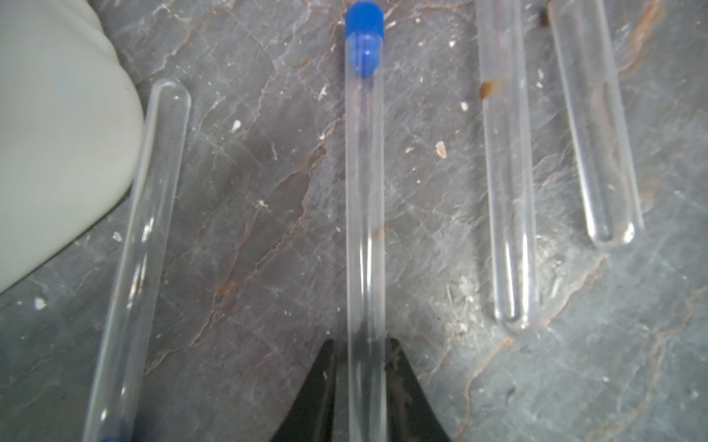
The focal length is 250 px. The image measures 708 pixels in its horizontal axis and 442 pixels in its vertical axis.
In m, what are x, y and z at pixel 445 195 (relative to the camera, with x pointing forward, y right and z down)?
(0.099, 0.036, -0.007)

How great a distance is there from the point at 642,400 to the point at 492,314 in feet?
0.193

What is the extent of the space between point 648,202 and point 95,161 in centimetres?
21.2

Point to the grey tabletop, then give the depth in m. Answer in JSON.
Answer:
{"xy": [269, 229], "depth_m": 0.104}

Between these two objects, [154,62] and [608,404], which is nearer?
[608,404]

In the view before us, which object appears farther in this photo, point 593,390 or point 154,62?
point 154,62

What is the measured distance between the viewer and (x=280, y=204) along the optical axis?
0.104 metres

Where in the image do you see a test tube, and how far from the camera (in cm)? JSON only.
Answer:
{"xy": [364, 191], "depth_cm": 10.1}

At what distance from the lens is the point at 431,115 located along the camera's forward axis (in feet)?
0.333

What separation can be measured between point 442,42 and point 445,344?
0.376 feet

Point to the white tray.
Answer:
(58, 133)

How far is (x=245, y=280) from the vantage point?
0.104m

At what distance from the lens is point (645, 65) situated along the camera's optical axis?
0.314ft

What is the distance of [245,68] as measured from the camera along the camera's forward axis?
0.357ft

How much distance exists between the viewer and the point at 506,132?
0.323 feet

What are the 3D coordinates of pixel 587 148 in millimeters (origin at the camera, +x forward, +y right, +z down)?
(96, 90, -24)

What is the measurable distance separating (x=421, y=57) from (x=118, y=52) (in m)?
0.137

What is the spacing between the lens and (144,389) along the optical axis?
0.104 metres

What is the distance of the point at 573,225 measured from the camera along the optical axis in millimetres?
95
